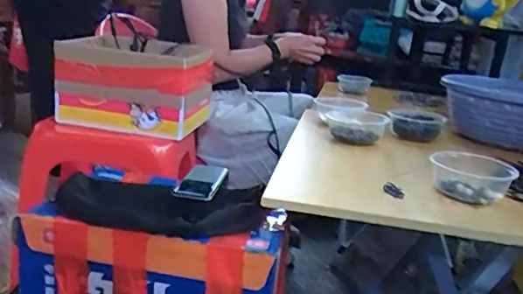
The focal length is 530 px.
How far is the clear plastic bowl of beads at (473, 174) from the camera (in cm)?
74.5
